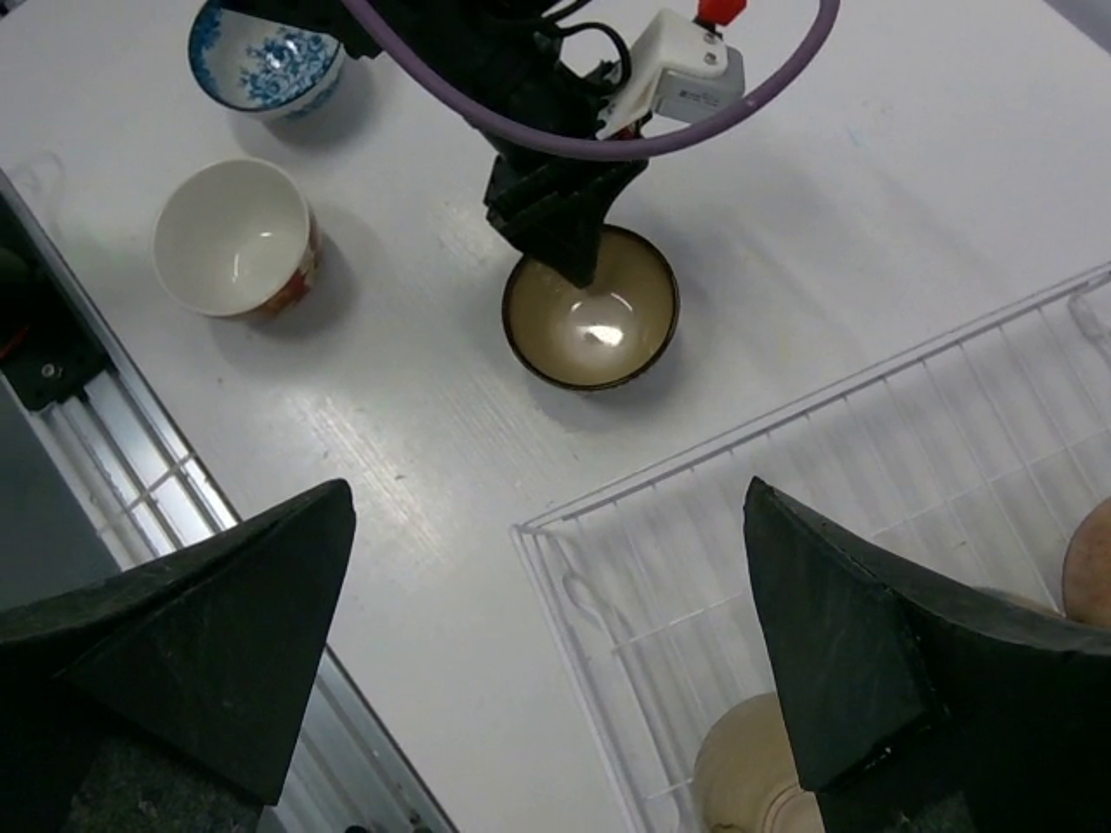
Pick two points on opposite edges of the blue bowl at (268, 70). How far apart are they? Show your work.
True size ~ 11.5 cm
Edges: (189, 47), (336, 90)
Size in the image = sqrt((336 - 189)**2 + (90 - 47)**2) = 153 px
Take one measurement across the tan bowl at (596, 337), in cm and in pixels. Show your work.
True size ~ 11.2 cm
Edges: (511, 345), (673, 282)
Size in the image = sqrt((673 - 511)**2 + (345 - 282)**2) = 174 px
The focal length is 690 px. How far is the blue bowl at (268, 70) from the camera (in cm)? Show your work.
Distance from the camera = focal length * true size / size in the image = 690 * 11.5 / 153 = 51.9 cm
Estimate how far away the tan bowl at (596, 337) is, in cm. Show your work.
Distance from the camera = focal length * true size / size in the image = 690 * 11.2 / 174 = 44.4 cm
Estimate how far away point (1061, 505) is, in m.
0.437
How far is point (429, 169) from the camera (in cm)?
52.5
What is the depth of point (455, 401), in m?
0.491
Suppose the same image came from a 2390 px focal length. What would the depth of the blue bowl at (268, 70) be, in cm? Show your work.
Distance from the camera = focal length * true size / size in the image = 2390 * 11.5 / 153 = 179.6 cm
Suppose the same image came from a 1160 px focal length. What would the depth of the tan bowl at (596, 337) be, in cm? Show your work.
Distance from the camera = focal length * true size / size in the image = 1160 * 11.2 / 174 = 74.7 cm
